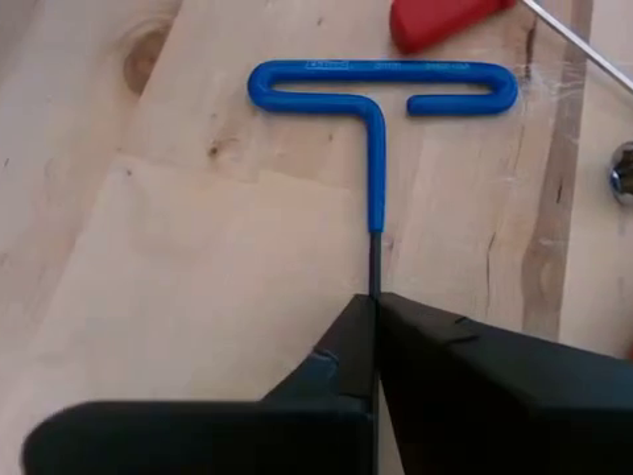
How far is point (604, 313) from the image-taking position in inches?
3.06

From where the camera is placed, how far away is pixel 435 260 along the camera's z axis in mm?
83

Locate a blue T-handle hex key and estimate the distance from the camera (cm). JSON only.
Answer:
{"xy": [376, 158], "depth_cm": 8.8}

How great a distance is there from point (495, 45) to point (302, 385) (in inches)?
3.26

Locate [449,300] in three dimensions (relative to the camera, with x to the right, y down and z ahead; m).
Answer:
(0.026, 0.012, 0.081)

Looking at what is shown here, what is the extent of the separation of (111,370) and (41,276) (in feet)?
0.083

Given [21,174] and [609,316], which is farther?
[21,174]

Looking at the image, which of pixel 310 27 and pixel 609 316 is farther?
pixel 310 27

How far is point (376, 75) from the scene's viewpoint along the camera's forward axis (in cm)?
9.1

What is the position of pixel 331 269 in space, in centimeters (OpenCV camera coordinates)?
(0.3, 0.6, 8.4)

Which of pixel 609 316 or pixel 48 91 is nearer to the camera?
pixel 609 316

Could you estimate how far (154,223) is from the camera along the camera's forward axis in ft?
0.297

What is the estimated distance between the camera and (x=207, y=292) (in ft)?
0.281

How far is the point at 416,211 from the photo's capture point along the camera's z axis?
0.280 ft

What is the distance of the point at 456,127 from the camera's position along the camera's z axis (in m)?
0.089

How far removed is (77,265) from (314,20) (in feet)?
0.245

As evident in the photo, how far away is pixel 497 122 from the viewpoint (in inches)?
3.49

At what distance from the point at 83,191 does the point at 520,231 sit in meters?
0.092
